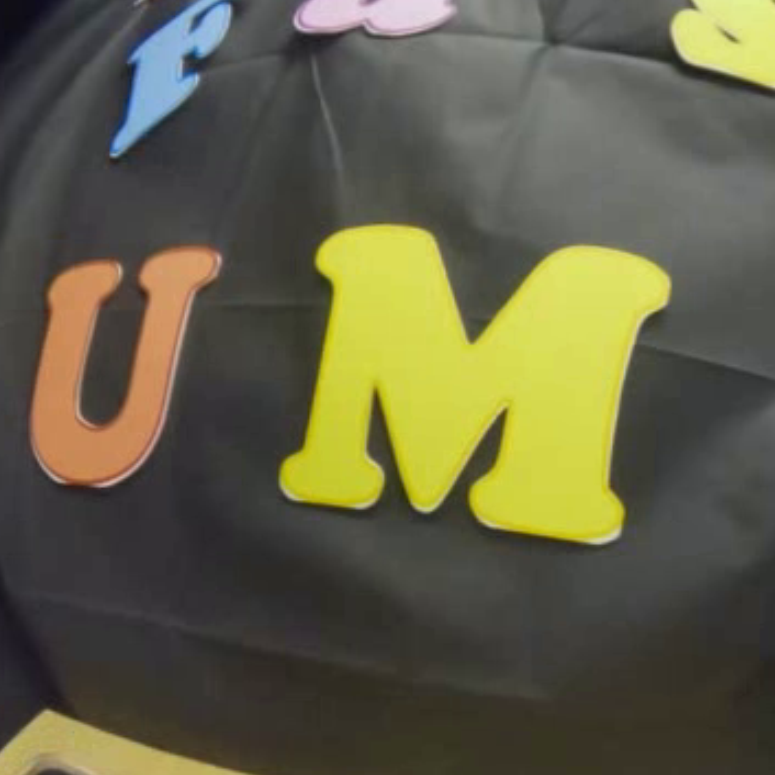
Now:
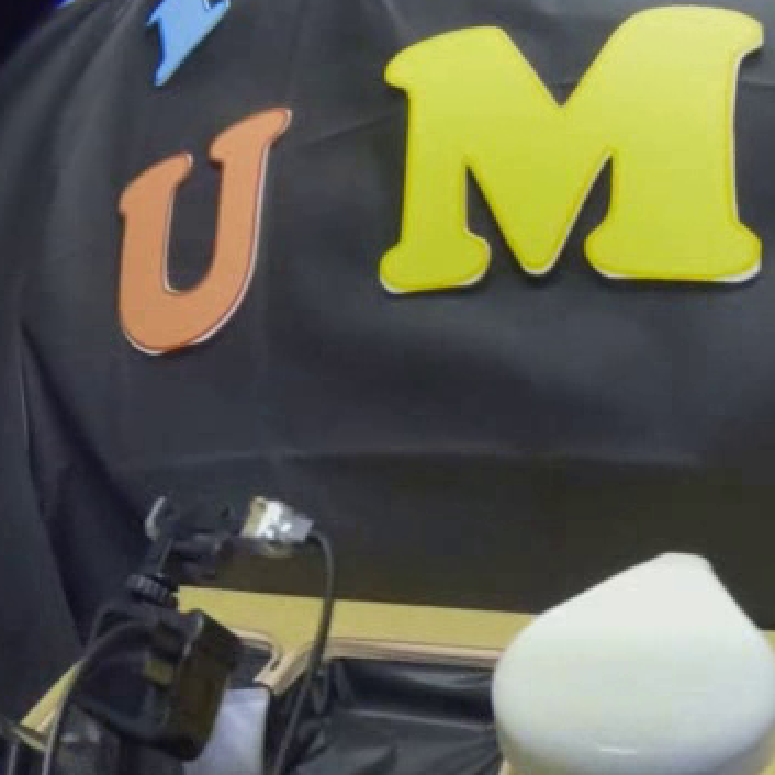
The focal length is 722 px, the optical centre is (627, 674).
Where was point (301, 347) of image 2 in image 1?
[200, 526]
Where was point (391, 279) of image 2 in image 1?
[290, 485]
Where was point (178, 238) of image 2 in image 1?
[96, 362]
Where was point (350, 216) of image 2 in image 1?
[261, 401]
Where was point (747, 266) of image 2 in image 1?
[610, 530]
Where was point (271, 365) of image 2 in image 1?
[169, 534]
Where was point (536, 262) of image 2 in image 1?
[424, 500]
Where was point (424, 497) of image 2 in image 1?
[298, 694]
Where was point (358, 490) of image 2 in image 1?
[246, 673]
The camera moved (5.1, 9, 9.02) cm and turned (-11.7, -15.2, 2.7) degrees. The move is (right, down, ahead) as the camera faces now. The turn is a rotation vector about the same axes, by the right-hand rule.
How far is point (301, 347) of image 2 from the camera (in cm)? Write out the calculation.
Match in image 1: (200, 526)
Lens distortion: too large to triangulate
Depth ≈ 65.6 cm
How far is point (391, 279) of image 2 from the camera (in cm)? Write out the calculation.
Match in image 1: (290, 485)
Lens distortion: too large to triangulate
Depth ≈ 59.0 cm
